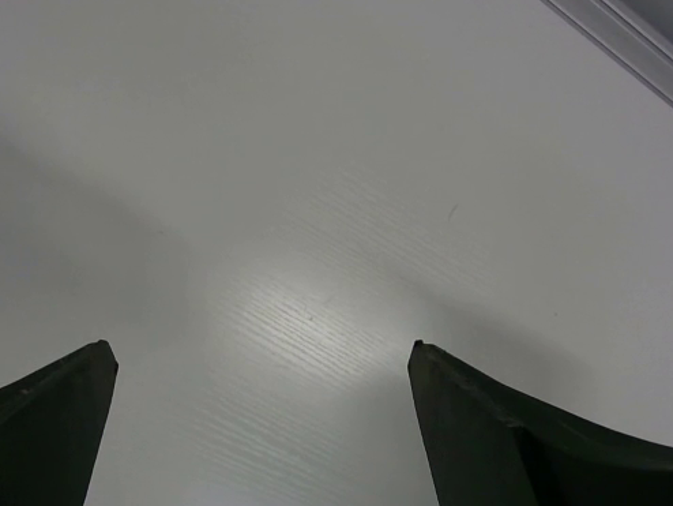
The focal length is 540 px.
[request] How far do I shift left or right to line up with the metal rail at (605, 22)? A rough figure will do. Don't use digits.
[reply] Ten inches right.
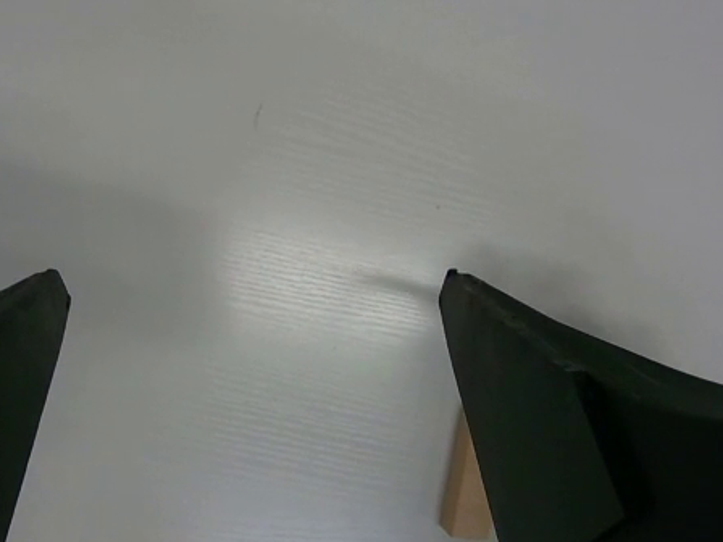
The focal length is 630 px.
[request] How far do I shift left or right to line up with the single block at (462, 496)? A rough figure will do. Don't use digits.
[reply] Five inches right.
